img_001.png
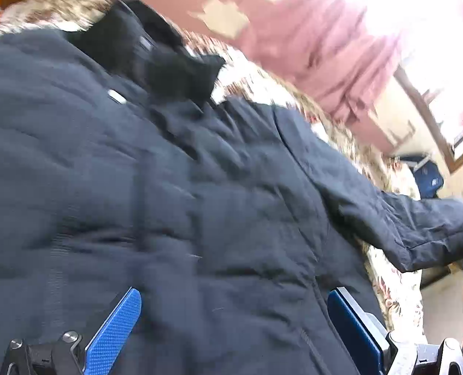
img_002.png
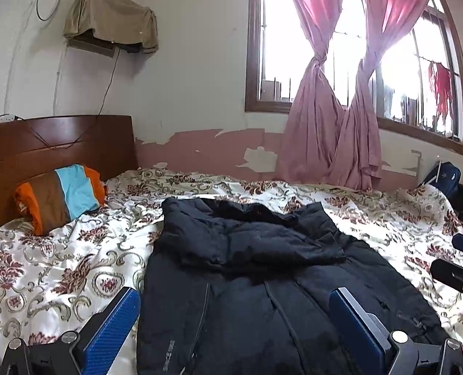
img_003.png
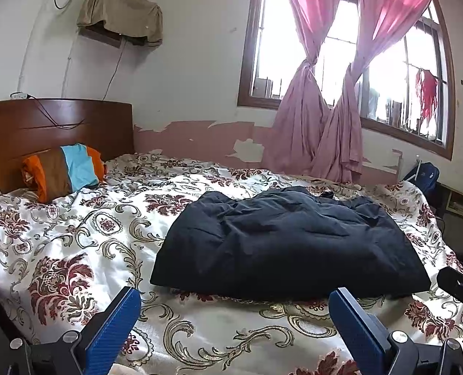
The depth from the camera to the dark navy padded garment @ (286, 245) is 33.5 cm.
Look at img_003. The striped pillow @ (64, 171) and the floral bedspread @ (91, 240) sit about 73.5 cm from each other.
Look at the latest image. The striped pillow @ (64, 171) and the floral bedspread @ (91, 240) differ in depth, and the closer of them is the floral bedspread.
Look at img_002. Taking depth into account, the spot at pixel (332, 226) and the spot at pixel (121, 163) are 142.1 cm apart.
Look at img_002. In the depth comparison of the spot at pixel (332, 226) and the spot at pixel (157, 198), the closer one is the spot at pixel (332, 226).
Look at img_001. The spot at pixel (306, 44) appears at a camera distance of 80.2 cm.
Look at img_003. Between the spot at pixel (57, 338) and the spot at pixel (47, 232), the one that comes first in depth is the spot at pixel (57, 338).
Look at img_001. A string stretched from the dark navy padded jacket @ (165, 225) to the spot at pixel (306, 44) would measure 98.9 cm.
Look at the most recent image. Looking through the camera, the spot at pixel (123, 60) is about 148.3 cm away.
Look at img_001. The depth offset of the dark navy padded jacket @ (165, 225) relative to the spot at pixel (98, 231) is 3.3 cm.
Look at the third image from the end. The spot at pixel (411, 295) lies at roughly 47.2 cm from the camera.
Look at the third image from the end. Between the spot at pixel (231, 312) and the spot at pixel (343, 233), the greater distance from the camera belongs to the spot at pixel (343, 233).
